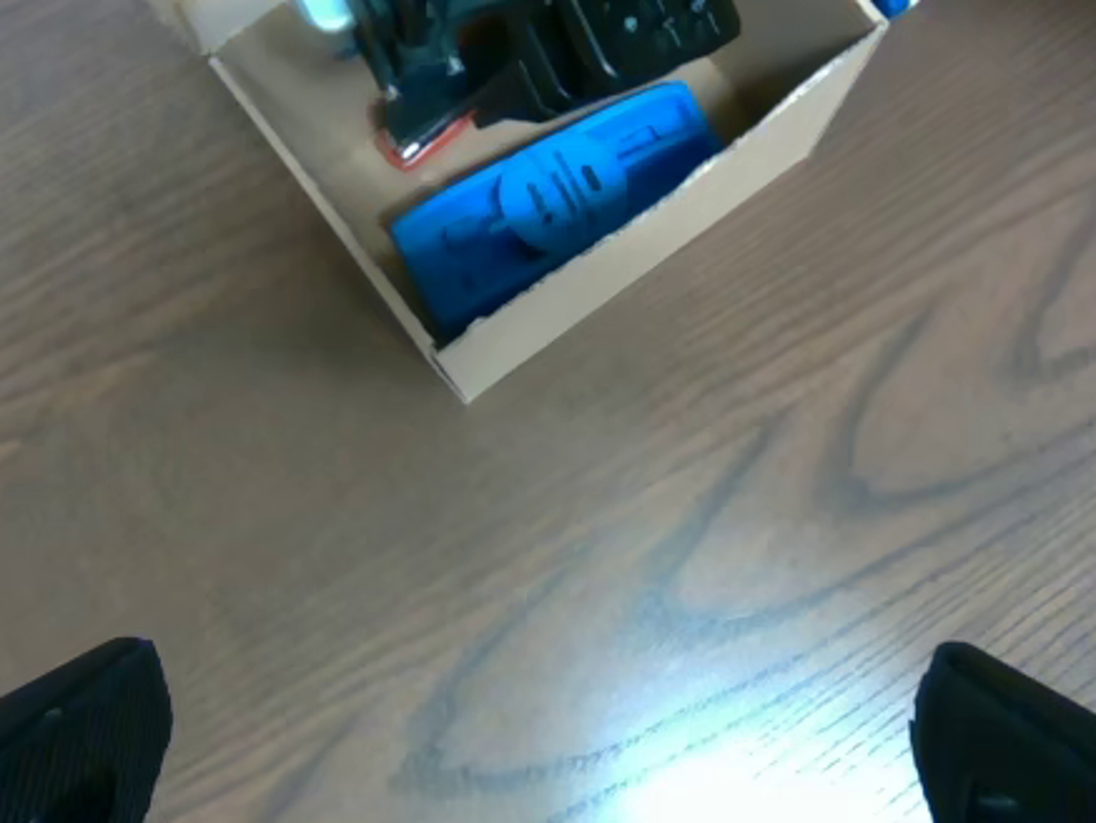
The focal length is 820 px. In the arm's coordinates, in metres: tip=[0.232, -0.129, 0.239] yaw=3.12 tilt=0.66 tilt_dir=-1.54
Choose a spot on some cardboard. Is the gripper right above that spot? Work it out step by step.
Cardboard: pixel (257, 43)
Where the gripper would land: (550, 599)
Error right in the picture ≈ -0.105 m
Error up in the picture ≈ 0.196 m
Picture right, in the arm's axes = (cos(yaw), sin(yaw)) = (cos(3.12), sin(3.12)) = (-1.000, 0.022)
Picture up, in the arm's axes = (-sin(yaw), cos(yaw)) = (-0.022, -1.000)
Move = error right × picture right + error up × picture up = -0.105 × (-1.000, 0.022) + 0.196 × (-0.022, -1.000) = (0.101, -0.198) m
Target = tip + move = (0.232, -0.129) + (0.101, -0.198) = (0.333, -0.327) m
Length of the move = √(0.101² + (-0.198)²) = 0.222 m
Lined up (within 0.02 m)? 0.222 ≥ 0.02, so no
